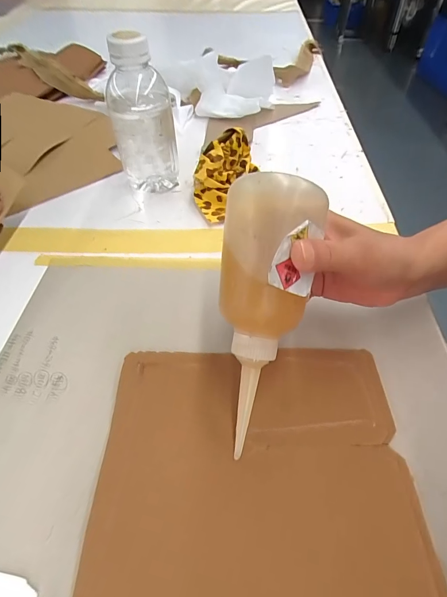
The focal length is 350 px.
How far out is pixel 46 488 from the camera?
8.87 inches

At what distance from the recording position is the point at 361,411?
25.4cm

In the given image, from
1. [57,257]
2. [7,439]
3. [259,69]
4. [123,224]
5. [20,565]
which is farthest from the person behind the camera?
[259,69]

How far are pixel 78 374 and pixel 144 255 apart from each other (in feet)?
0.467

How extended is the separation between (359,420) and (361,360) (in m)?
0.051

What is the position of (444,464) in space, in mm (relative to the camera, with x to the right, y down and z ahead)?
(142, 107, 228)

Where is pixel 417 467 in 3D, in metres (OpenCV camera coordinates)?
(0.124, 0.108, 0.227)

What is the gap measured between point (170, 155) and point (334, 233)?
0.852 feet

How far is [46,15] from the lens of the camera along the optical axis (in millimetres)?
1225

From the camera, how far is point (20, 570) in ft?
0.646

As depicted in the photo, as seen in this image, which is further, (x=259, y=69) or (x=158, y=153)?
(x=259, y=69)

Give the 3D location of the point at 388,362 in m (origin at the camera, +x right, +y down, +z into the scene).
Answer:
(0.130, 0.050, 0.280)

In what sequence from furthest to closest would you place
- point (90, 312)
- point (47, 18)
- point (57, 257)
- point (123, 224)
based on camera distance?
point (47, 18), point (123, 224), point (57, 257), point (90, 312)

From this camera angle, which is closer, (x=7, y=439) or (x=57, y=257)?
(x=7, y=439)

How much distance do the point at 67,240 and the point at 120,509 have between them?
284 mm

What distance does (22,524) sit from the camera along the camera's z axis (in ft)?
0.695

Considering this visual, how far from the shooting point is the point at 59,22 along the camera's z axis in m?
1.244

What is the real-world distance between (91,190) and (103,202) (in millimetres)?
33

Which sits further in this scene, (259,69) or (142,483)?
(259,69)

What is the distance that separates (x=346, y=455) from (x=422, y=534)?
56 millimetres

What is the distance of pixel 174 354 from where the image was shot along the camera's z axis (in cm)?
28.4

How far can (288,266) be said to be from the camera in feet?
0.680

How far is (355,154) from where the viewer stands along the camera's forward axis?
49.7 cm
